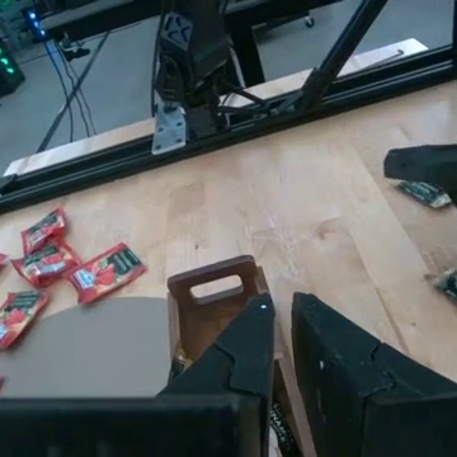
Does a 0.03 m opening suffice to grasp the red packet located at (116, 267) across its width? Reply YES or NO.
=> NO
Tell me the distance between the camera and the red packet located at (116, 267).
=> Looks like 0.440 m.
